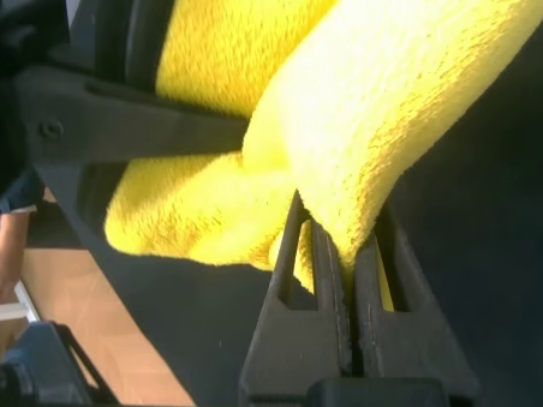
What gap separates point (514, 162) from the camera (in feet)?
0.674

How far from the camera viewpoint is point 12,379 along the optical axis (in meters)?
0.431

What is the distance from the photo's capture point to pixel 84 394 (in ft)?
1.372

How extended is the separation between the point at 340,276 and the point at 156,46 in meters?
0.087

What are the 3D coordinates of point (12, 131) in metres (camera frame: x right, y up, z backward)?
(-0.079, 0.022, -0.126)

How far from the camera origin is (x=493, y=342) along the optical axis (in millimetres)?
208

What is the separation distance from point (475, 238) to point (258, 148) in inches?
6.17

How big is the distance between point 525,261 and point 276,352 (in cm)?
18.4

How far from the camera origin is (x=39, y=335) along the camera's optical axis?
0.467 m

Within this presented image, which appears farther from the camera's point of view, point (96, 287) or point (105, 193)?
point (96, 287)

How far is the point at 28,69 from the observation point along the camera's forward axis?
12.5 centimetres

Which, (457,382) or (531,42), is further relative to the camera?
(531,42)

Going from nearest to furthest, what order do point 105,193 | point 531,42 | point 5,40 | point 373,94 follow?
point 373,94, point 5,40, point 105,193, point 531,42

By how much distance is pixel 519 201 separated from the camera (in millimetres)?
203

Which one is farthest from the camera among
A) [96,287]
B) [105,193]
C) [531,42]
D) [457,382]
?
[96,287]

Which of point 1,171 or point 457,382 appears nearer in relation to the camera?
point 457,382

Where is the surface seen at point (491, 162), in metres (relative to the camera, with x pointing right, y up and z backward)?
(0.126, 0.023, -0.213)

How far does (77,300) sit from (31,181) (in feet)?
3.661

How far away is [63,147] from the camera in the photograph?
0.128m

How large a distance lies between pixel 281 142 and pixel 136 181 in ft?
0.200

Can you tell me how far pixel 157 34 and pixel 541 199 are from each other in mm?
201

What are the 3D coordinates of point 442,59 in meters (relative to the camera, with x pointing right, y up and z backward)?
(0.039, 0.033, -0.086)

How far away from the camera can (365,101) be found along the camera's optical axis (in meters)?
0.095
